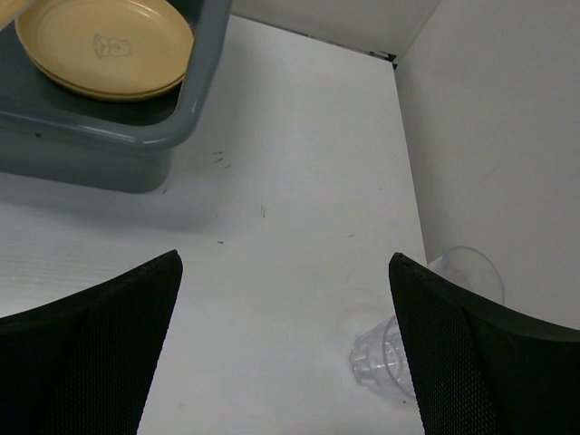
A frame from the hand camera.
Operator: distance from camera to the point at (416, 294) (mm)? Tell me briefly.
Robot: About 114 mm from the camera.
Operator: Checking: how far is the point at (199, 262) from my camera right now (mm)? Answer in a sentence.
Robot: I'd estimate 388 mm.
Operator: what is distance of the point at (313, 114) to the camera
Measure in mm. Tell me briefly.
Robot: Estimated at 543 mm.
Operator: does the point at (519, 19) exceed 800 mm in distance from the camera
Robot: nope
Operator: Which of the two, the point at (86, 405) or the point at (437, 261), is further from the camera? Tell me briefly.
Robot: The point at (437, 261), by depth.
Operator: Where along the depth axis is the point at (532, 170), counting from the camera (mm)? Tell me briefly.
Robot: 379 mm.
